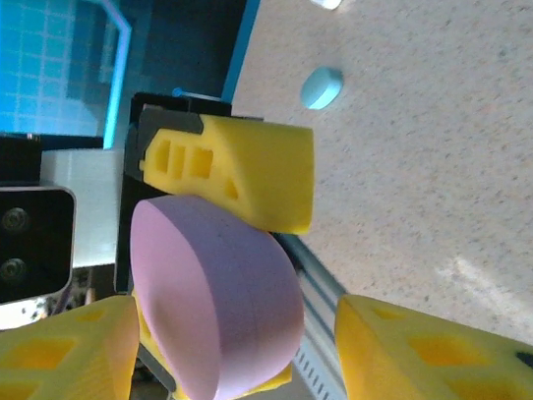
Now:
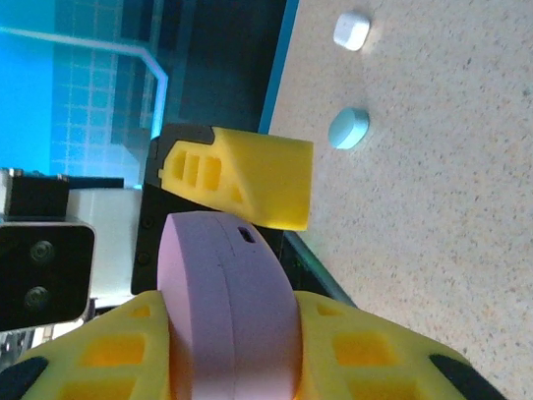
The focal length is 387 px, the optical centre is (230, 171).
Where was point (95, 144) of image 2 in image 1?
[50, 98]
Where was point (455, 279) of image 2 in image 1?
[422, 233]
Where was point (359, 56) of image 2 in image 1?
[335, 15]
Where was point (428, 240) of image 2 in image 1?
[397, 197]
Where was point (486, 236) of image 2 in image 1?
[454, 191]
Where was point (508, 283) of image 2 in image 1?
[472, 234]
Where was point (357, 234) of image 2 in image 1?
[325, 193]
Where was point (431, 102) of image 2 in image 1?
[407, 62]
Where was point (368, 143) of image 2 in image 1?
[340, 104]
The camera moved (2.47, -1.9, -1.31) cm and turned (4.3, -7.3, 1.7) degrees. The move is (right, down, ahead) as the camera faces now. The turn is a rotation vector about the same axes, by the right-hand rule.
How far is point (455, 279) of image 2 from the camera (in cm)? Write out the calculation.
Match in image 1: (422, 233)
Lens distortion: small
With the camera's turn undone = (422, 233) rotated by (-4.3, 7.3, -1.7) degrees = (494, 262)
Parallax in x = 494 - 455 = 39 px
Pixels from centre = 494 - 230 = 264 px
Depth = (focal length * move right - pixels from centre * move ahead) / parallax = (387 * 2.47 - 264 * (-1.31)) / 39 = (955.89 - (-345.84)) / 39 = 1301.73 / 39 = 33.4 cm
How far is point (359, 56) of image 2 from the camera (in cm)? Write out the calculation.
Match in image 1: (335, 15)
Lens distortion: small
With the camera's turn undone = (335, 15) rotated by (-4.3, 7.3, -1.7) degrees = (382, 38)
Parallax in x = 382 - 359 = 23 px
Pixels from centre = 382 - 230 = 152 px
Depth = (focal length * move right - pixels from centre * move ahead) / parallax = (387 * 2.47 - 152 * (-1.31)) / 23 = (955.89 - (-199.12)) / 23 = 1155.01 / 23 = 50.2 cm
